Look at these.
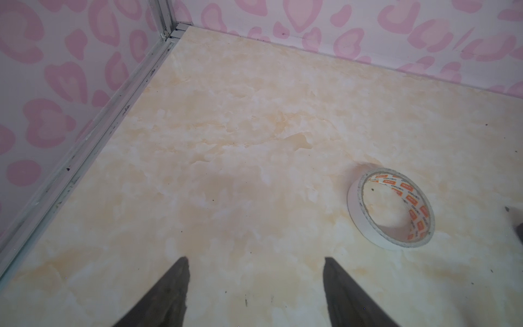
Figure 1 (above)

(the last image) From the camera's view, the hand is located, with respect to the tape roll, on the left.
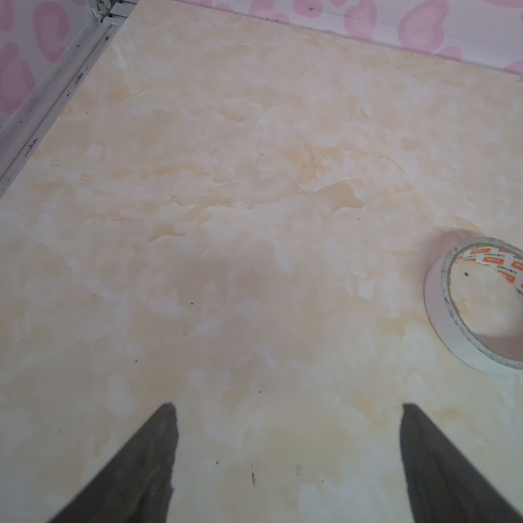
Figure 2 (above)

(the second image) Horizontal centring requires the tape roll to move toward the left.
